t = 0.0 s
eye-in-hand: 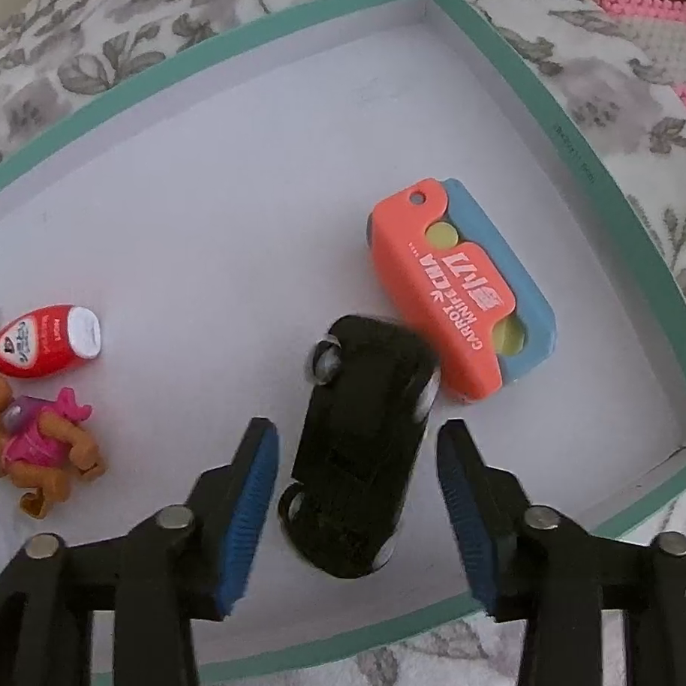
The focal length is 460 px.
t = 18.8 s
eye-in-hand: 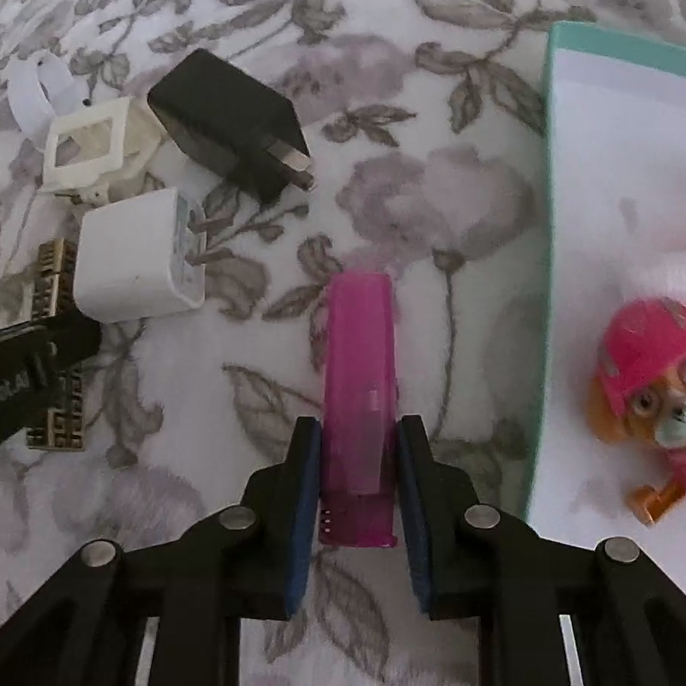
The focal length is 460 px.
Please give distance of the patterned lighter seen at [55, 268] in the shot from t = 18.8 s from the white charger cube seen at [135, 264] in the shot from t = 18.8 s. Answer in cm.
approx. 4.2 centimeters
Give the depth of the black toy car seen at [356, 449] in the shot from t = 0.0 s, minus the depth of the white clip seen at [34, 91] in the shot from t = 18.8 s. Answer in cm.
-5.5 centimeters
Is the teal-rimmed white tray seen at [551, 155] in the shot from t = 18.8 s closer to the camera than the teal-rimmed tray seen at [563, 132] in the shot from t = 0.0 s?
yes
